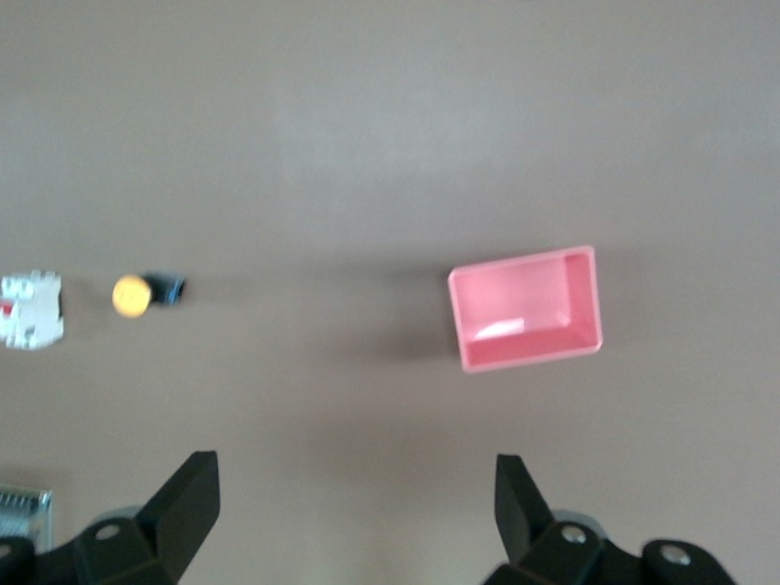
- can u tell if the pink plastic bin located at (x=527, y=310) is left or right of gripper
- For the pink plastic bin located at (x=527, y=310), it's right.
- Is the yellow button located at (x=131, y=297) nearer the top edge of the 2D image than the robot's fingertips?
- Yes.
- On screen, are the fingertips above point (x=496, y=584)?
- Yes.
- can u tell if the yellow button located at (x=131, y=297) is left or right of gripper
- For the yellow button located at (x=131, y=297), it's left.
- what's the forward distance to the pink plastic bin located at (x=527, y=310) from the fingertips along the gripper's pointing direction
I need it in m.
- Around 0.384 m to go.
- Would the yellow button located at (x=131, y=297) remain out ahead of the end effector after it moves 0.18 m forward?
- Yes
